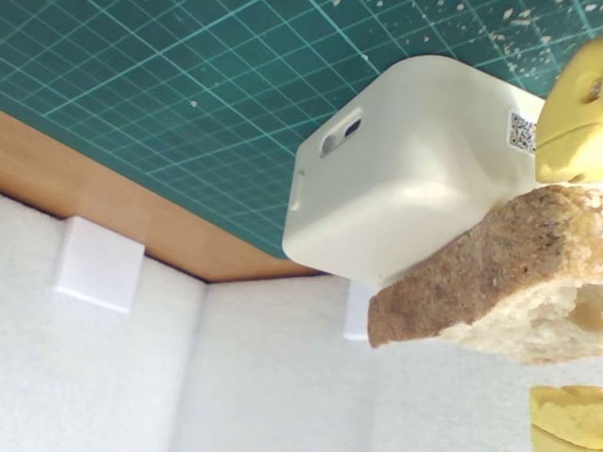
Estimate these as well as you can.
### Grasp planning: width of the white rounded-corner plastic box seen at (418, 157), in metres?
0.076 m

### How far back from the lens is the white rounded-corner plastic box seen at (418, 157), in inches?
8.4 in

